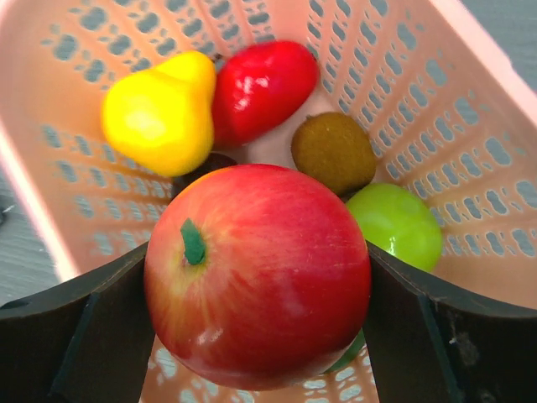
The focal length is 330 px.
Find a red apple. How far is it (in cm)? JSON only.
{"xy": [256, 273], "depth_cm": 8.6}
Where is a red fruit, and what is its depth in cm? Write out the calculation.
Pixel: (260, 83)
Edges: (236, 53), (278, 125)
Size in pixels = sqrt((278 - 236)**2 + (125 - 53)**2) = 83 px
True size ~ 5.9 cm
Distance from the camera = focal length * true size / size in pixels = 330 * 5.9 / 83 = 23.5 cm
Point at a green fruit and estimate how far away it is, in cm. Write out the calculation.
Pixel: (395, 223)
Edges: (348, 199), (442, 243)
Size in pixels = sqrt((442 - 348)**2 + (243 - 199)**2) = 104 px
True size ~ 6.3 cm
Distance from the camera = focal length * true size / size in pixels = 330 * 6.3 / 104 = 20.0 cm
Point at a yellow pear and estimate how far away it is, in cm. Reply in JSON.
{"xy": [160, 113], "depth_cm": 18.8}
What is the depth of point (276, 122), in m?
0.251
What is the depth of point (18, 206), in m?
0.339
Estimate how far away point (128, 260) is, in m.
0.113
